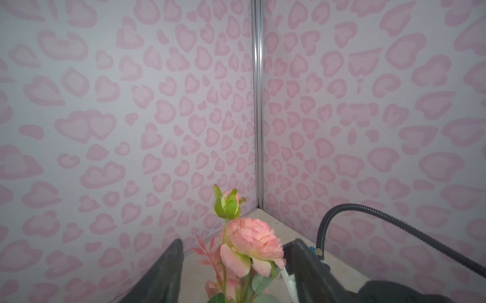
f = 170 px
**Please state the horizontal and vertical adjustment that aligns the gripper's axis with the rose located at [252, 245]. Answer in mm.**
16 mm right, then 56 mm down

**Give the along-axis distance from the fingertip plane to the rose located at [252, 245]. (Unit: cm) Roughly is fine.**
4 cm

